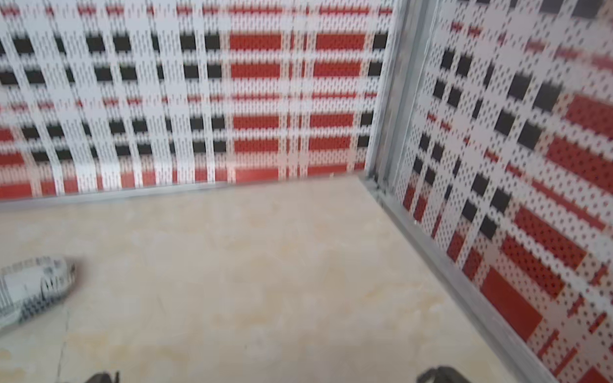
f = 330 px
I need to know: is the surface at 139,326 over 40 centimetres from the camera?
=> no
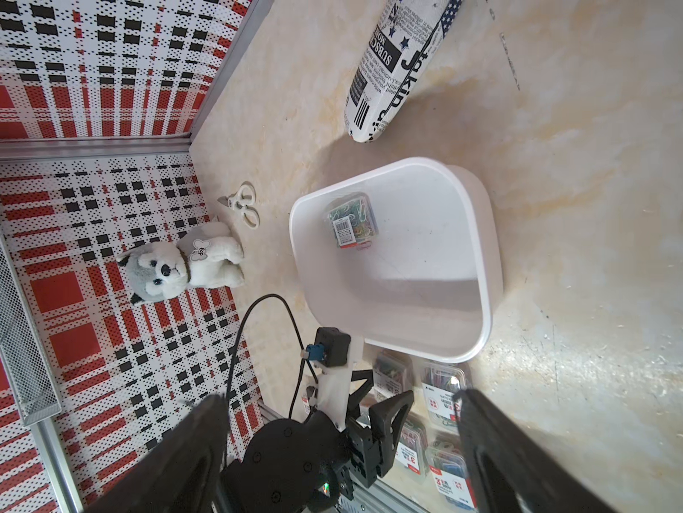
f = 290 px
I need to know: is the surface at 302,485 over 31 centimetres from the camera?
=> no
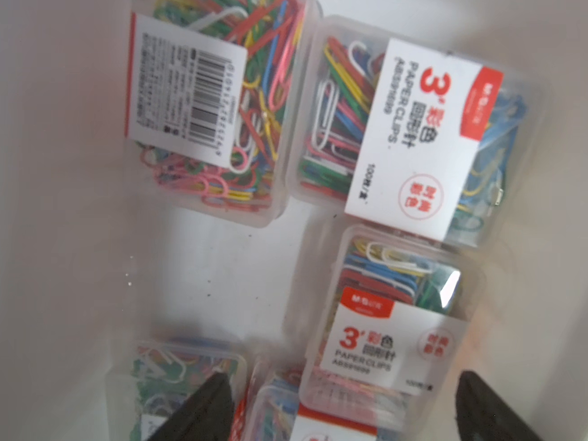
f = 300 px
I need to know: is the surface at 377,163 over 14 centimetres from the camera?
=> no
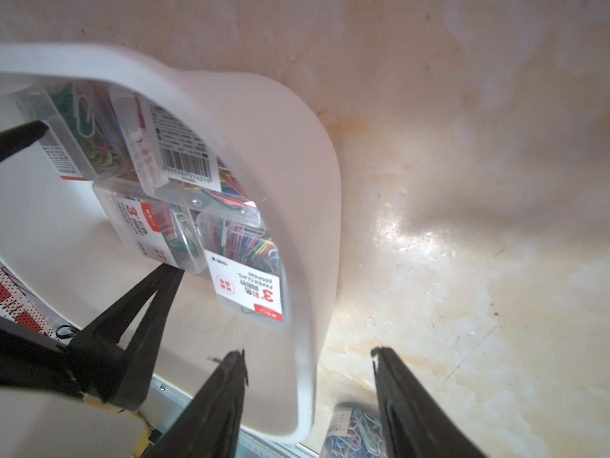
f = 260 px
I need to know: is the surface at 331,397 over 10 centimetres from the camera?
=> yes
